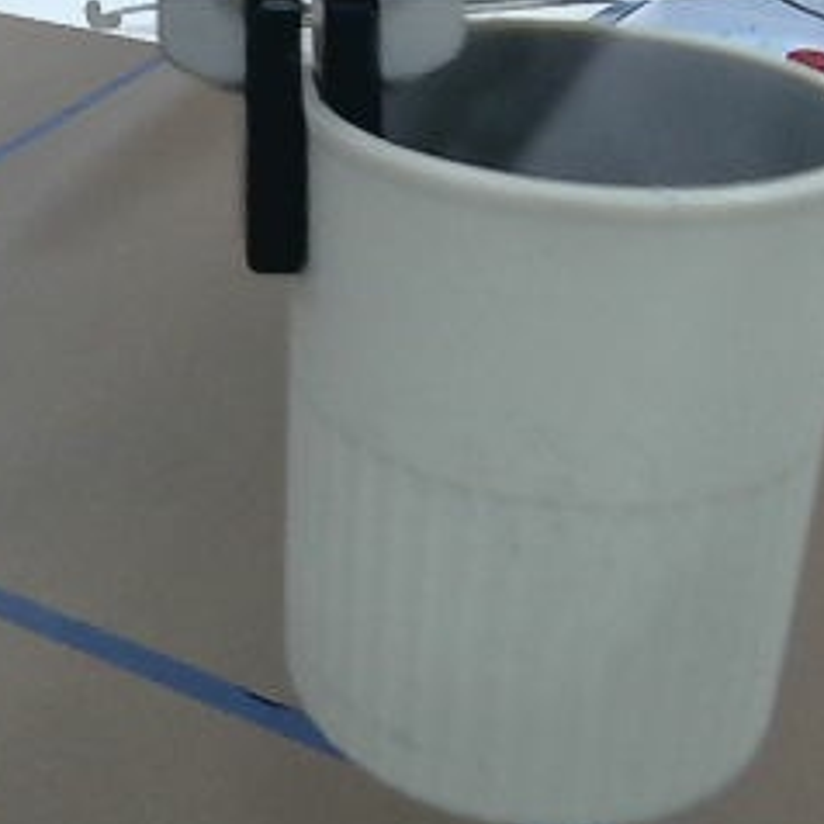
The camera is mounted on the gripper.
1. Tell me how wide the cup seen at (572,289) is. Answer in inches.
3.1 inches
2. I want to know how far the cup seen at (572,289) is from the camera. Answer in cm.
20.5 centimetres
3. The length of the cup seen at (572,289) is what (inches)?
5.1 inches
